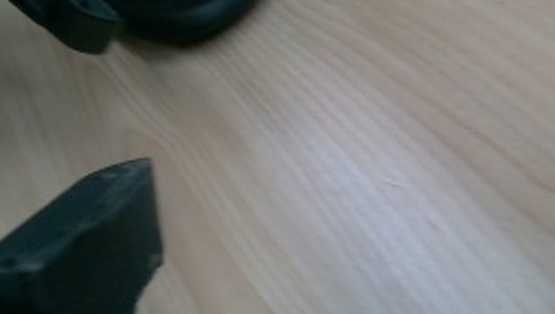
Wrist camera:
Q: Checking: how far is the spot at pixel (235,141) from my camera right now?
A: Close to 0.226m.
Q: How much distance separates the camera from the spot at pixel (235,185)?
A: The spot at pixel (235,185) sits about 0.213m away.
Q: Give the 3D distance separating the spot at pixel (235,185) and the spot at pixel (468,119).
A: Around 0.108m.
Q: Report the depth value at the spot at pixel (437,108).
A: It's about 0.214m away.
Q: the spot at pixel (531,194) further from lens than the spot at pixel (88,268)
A: Yes
